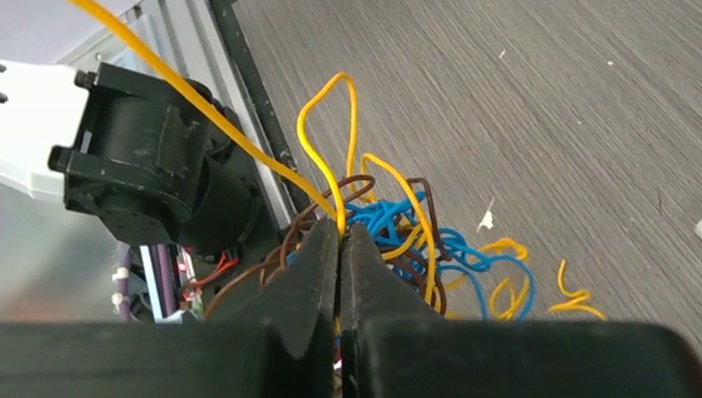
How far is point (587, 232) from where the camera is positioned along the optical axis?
0.306m

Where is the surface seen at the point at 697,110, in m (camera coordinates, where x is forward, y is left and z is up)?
(0.305, -0.198, 0.051)

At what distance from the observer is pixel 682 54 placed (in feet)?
1.049

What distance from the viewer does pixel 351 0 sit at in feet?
1.474

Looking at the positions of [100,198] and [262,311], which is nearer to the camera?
[262,311]

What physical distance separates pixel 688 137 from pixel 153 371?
340mm

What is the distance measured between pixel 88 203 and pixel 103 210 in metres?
0.011

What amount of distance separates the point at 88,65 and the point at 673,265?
1.839ft

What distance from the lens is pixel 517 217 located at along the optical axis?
32.5 centimetres

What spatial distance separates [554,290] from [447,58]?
18.1cm

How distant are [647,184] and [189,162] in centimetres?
25.6

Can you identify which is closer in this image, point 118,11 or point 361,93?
point 361,93

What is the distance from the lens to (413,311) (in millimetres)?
86

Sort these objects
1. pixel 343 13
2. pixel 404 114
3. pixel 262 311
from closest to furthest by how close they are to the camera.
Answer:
1. pixel 262 311
2. pixel 404 114
3. pixel 343 13

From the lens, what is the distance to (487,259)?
0.315m

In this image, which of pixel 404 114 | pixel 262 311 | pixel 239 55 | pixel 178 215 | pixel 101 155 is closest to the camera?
pixel 262 311

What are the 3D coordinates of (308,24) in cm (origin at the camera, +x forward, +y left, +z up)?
(46.0, 3.7, 15.1)

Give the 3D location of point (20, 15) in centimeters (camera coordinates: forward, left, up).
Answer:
(53.8, 33.8, 18.8)

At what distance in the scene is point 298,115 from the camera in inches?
16.74

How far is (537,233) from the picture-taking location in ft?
1.040

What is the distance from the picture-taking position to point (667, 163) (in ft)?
0.989

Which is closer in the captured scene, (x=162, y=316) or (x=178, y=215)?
(x=178, y=215)

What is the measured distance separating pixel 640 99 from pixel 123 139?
0.296m
